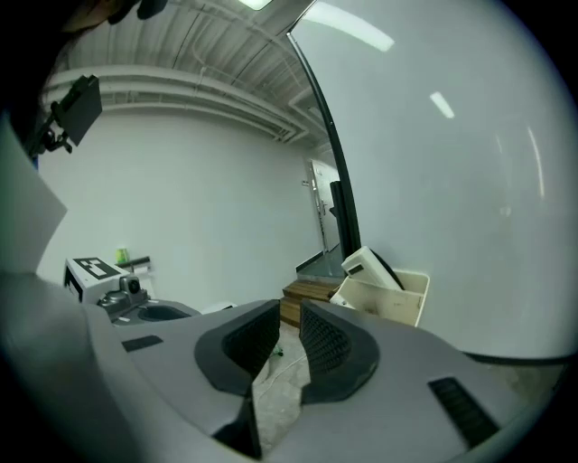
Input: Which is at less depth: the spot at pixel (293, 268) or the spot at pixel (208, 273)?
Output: spot at pixel (208, 273)
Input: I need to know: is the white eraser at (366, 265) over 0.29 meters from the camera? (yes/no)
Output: no
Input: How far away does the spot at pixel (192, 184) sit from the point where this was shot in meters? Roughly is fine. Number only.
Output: 1.12
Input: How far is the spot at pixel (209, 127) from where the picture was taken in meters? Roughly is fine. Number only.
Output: 1.24
